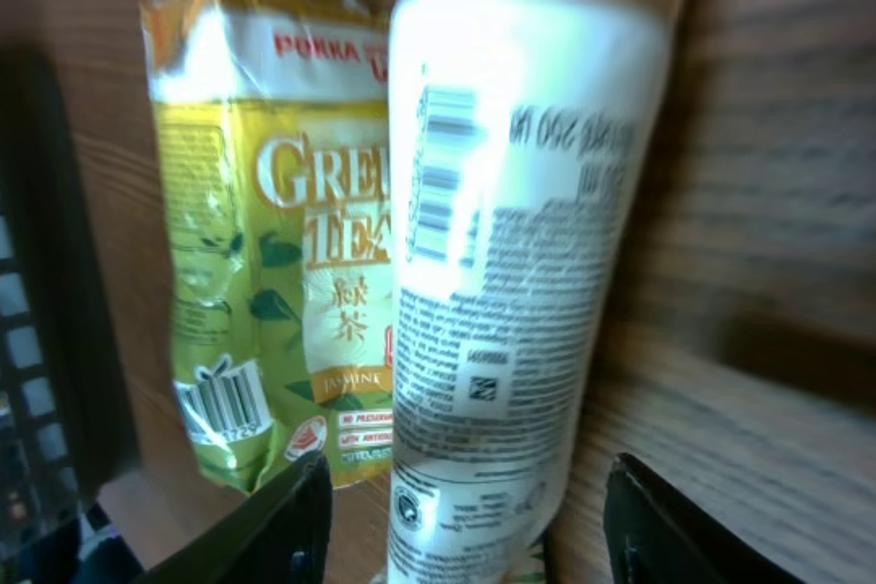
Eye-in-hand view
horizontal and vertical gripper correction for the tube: Right 0.3 in / up 2.6 in.
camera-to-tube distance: 2.8 in.
